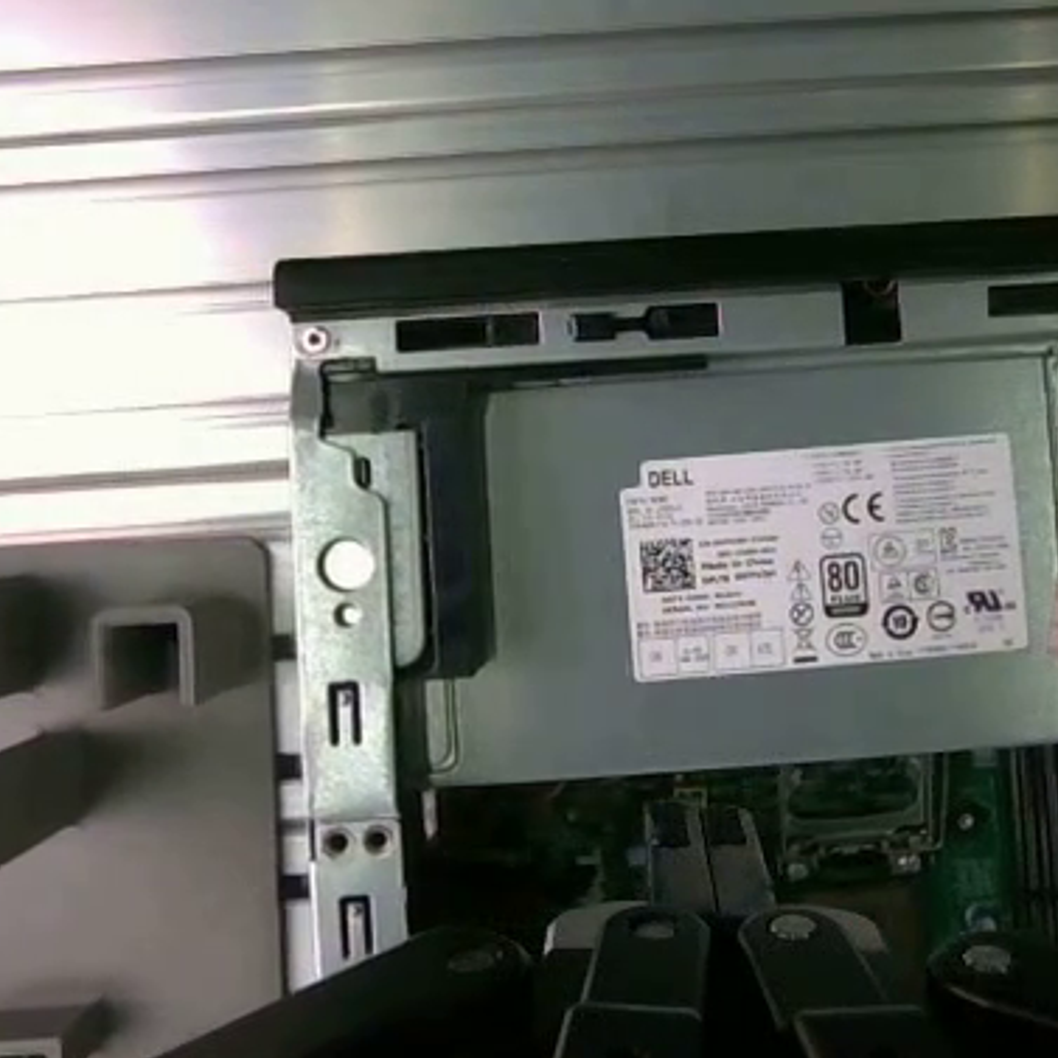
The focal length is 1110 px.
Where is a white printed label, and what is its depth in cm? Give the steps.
Pixel: (868, 554)
Endpoints: (626, 574), (1017, 540)
Span in the image = √((1017 - 626)² + (574 - 540)²) = 392 px
True span ≈ 7.7 cm
Distance = focal length · true span / span in the image = 1110 · 7.7 / 392 = 21.8 cm
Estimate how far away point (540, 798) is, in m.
0.348
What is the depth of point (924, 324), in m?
0.210
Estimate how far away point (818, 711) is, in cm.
21.5
